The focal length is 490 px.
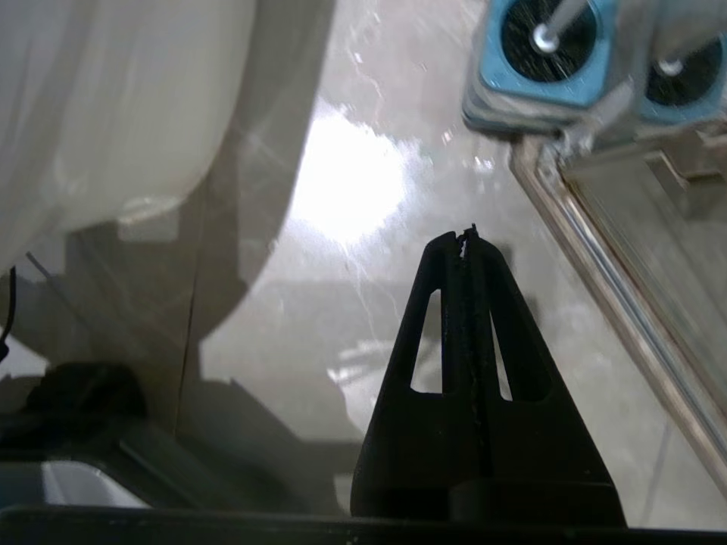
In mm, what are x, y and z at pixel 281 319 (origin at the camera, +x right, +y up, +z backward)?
(-96, -53, -580)

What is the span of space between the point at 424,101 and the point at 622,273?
0.29 metres

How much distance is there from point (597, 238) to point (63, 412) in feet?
1.75

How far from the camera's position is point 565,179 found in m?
0.49

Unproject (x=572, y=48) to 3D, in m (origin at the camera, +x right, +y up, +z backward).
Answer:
(0.161, 0.174, -0.361)

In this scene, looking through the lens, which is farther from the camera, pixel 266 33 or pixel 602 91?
pixel 266 33

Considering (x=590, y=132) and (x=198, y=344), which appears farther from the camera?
(x=198, y=344)

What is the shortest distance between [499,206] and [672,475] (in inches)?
15.80

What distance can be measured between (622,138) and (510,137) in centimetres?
24.1

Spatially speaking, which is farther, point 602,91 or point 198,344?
point 198,344

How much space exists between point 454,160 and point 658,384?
1.174 ft

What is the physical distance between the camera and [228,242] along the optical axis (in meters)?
0.57

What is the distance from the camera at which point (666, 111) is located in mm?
256

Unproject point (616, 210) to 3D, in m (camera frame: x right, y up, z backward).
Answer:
(0.234, 0.059, -0.432)

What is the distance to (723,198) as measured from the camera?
246 millimetres

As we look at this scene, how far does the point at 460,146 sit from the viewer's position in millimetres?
546

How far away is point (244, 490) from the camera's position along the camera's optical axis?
1.937ft

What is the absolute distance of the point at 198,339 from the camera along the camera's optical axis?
59.3 centimetres

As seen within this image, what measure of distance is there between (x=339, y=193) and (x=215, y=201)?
0.14 meters

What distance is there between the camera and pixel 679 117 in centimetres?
24.2

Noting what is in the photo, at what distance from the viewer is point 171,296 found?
593mm
